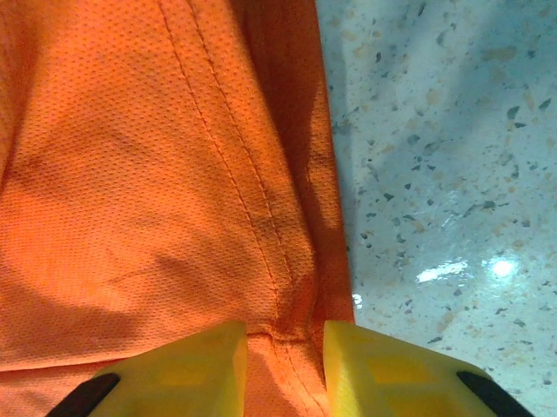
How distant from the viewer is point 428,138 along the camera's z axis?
0.09 metres

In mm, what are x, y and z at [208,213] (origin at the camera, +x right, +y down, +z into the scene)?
(-21, 0, 101)

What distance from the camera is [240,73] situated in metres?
0.09

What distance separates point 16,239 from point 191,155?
0.228 ft

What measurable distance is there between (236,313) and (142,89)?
0.07m

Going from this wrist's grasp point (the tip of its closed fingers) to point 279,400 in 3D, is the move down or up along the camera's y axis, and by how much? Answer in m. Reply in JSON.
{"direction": "down", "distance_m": 0.033}

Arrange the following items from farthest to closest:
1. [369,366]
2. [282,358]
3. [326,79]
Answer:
[282,358] > [326,79] > [369,366]

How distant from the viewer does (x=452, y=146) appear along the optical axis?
8.9 centimetres

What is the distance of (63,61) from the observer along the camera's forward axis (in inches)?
3.57

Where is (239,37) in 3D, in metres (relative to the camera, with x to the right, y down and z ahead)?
(-0.010, -0.043, 0.083)

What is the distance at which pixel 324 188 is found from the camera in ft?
0.31

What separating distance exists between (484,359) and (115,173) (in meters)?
0.13

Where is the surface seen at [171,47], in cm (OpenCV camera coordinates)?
(-2.8, -4.2, 8.7)

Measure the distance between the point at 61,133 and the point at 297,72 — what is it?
0.231ft

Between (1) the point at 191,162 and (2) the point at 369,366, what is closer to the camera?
(2) the point at 369,366

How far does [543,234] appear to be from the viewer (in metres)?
0.09

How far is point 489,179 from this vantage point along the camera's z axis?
9.1 centimetres

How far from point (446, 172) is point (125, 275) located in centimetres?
10.3

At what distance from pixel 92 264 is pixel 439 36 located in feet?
0.40

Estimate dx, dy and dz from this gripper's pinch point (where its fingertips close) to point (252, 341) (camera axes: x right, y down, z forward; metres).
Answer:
(-0.010, 0.009, 0.020)

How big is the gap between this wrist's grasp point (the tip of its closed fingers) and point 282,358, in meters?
0.02

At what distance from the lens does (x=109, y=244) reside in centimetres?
10.8

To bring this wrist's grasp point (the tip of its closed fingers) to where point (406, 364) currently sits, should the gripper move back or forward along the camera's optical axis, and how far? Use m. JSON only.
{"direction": "back", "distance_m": 0.023}

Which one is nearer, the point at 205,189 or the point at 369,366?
the point at 369,366

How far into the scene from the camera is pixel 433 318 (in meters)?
0.11

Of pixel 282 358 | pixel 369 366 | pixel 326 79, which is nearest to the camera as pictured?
pixel 369 366

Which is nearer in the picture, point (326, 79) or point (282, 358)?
point (326, 79)
